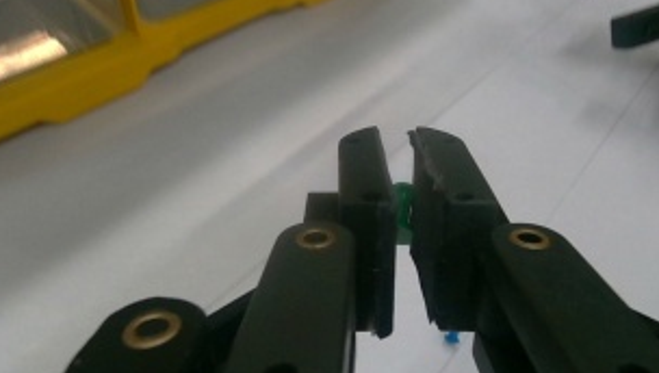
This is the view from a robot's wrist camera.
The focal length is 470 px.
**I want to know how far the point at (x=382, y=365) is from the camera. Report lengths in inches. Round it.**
8in

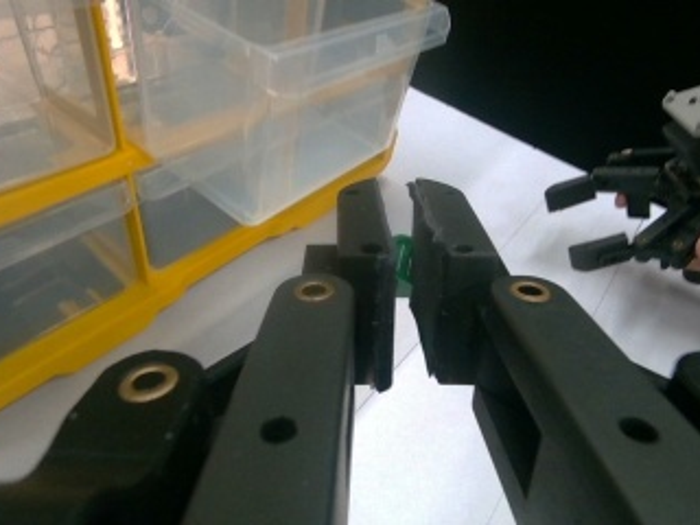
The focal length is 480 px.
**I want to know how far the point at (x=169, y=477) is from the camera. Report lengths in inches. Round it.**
2in

